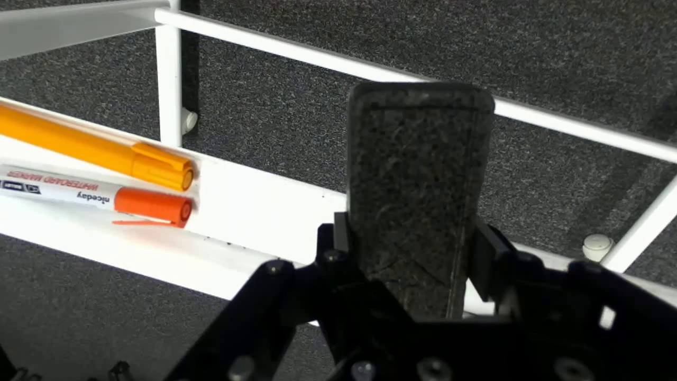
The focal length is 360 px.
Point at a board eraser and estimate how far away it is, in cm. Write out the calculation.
Pixel: (419, 123)
Edges: (348, 197), (477, 202)
Size in the image = sqrt((477 - 348)^2 + (202 - 197)^2) = 129 px
Actual size ≈ 5.1 cm
Distance = focal length * actual size / size in the image = 360 * 5.1 / 129 = 14.2 cm
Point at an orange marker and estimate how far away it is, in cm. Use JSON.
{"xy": [139, 160], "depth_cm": 20.5}
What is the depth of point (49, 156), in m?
0.230
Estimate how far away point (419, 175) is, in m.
0.139
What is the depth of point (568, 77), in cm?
86.3
